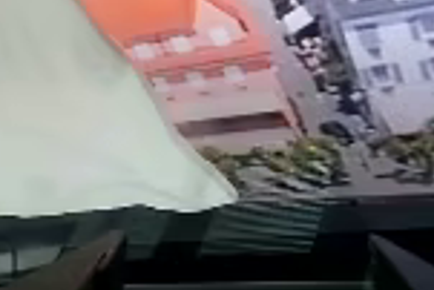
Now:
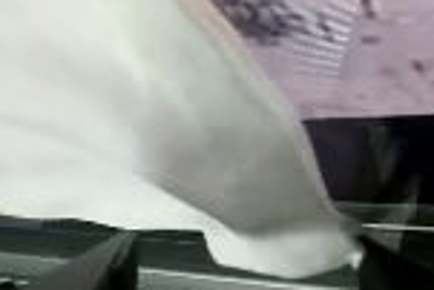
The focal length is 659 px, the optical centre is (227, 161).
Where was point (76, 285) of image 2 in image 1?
on the gripper
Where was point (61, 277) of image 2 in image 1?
on the gripper
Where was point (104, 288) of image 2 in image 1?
on the gripper
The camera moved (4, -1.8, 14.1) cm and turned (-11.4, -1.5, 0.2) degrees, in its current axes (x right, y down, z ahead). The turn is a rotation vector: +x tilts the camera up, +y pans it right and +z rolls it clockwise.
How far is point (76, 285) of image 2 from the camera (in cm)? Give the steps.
In image 1: it moves with the camera, so can't triangulate
Depth by eye ≈ 12.9 cm
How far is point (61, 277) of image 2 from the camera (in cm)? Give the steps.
In image 1: it moves with the camera, so can't triangulate
Depth by eye ≈ 13.4 cm
